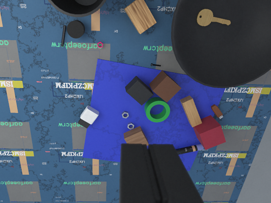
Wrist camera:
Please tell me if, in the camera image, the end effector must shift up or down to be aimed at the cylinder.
Move up in the image.
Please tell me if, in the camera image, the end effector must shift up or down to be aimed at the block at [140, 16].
Move up in the image.
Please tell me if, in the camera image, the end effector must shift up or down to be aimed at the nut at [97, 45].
Move up in the image.
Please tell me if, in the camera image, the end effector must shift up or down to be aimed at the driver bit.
Move up in the image.
